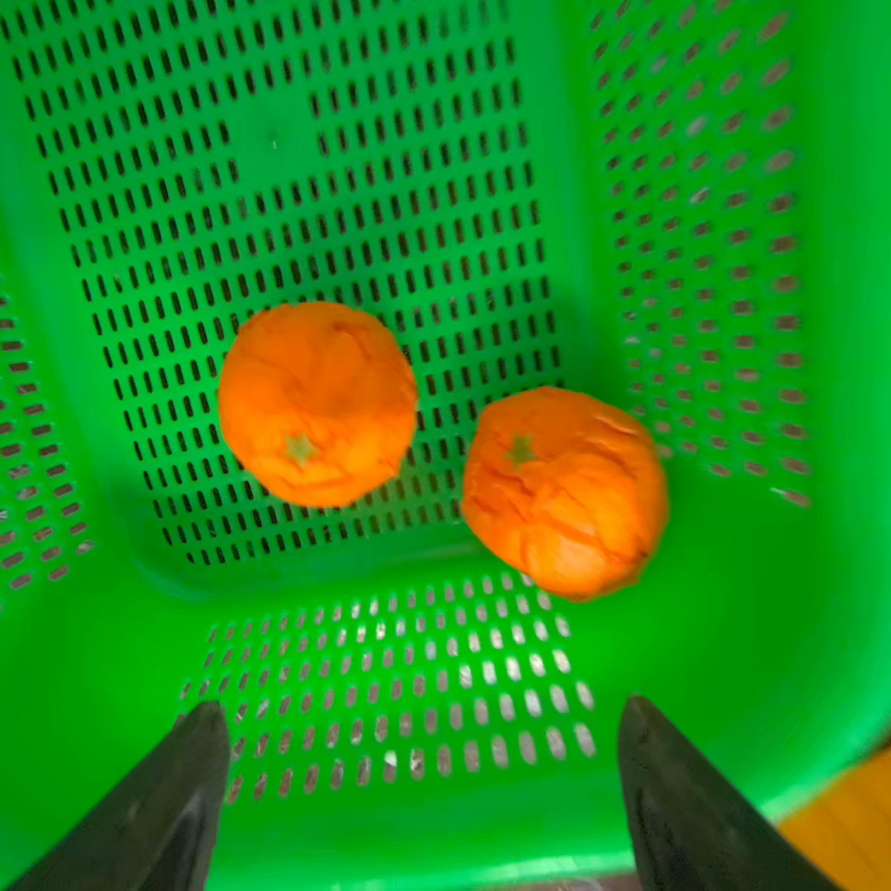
[request] How far is the green basket seen at 866,386 from where the fingertips are? Reply in plain English.
[reply] 10.3 cm in a straight line.
